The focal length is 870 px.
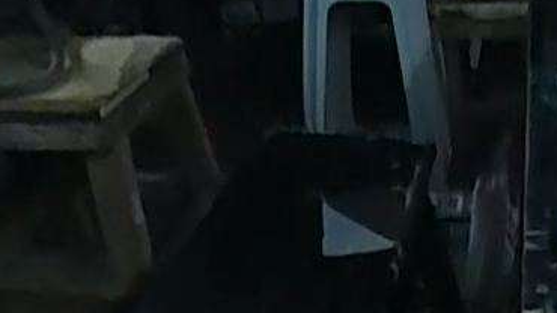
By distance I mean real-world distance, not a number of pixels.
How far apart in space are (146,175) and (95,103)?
440mm

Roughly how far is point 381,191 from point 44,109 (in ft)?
2.334

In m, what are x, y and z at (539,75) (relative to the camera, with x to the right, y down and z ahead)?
(0.253, -0.078, 0.821)

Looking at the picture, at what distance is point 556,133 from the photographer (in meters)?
0.716

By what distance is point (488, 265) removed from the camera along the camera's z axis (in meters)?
1.491

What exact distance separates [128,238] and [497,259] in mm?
695

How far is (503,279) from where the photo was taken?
4.848 feet

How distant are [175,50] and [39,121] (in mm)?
367

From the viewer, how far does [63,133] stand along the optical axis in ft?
5.147

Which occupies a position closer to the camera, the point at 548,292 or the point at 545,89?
the point at 548,292

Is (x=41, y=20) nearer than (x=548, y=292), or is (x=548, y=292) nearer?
(x=548, y=292)

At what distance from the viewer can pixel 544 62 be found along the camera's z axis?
0.804 m

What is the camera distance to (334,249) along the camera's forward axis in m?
1.048

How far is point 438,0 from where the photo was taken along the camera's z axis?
196.2 cm

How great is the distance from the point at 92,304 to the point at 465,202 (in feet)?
2.441

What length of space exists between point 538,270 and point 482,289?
1.020 metres

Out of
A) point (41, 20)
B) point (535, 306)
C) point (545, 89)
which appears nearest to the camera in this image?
point (535, 306)

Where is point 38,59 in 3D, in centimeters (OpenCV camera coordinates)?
(-47.7, -19.5, 180.5)

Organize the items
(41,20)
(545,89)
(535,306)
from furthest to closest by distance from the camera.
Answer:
(41,20) → (545,89) → (535,306)

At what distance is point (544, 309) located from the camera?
19.75 inches

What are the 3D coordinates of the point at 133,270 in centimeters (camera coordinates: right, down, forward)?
(-27.7, 21.8, 172.0)

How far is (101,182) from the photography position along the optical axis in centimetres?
169.2
